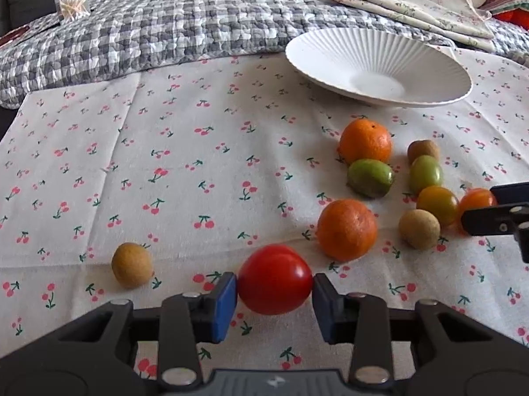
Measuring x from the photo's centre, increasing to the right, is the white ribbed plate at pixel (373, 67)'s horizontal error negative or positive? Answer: positive
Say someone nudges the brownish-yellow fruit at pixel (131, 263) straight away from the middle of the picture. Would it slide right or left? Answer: left
